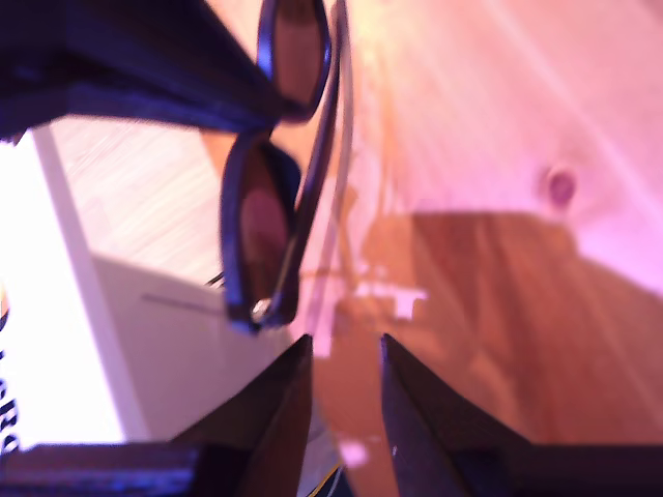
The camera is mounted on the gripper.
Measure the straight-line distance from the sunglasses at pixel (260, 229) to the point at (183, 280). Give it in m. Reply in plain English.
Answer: The estimated distance from the point at (183, 280) to the sunglasses at pixel (260, 229) is 0.175 m.
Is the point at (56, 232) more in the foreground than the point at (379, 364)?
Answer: no
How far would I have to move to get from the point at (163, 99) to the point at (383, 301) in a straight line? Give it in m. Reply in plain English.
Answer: The point at (163, 99) and the point at (383, 301) are 0.139 m apart.
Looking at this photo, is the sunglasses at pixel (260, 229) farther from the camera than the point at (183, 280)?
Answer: no
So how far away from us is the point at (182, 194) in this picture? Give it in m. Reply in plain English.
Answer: From the lens, the point at (182, 194) is about 0.289 m away.
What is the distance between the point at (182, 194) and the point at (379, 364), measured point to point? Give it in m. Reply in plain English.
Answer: Between the point at (182, 194) and the point at (379, 364), the distance is 0.159 m.
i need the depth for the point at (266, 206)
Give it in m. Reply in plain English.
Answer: Measured from the camera, the point at (266, 206) is 0.127 m away.
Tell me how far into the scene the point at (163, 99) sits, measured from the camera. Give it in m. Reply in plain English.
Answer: In this image, the depth of the point at (163, 99) is roughly 0.133 m.
